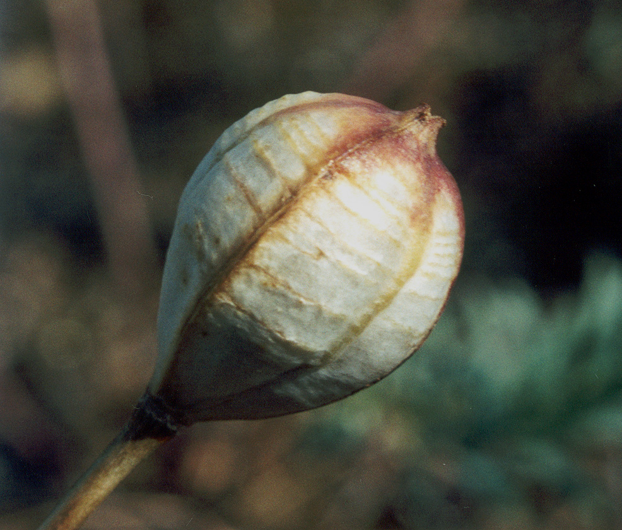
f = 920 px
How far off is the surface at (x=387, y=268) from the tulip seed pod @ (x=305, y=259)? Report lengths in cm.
0.6 cm.
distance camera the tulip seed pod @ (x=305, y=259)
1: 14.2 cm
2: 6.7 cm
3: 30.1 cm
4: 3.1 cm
2: 6.7 cm
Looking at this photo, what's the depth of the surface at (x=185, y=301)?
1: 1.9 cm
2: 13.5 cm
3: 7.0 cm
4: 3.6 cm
3: 7.0 cm
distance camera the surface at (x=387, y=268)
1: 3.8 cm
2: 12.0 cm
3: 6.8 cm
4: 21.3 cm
3: 6.8 cm
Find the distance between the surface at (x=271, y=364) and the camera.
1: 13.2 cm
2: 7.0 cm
2: 7.0 cm
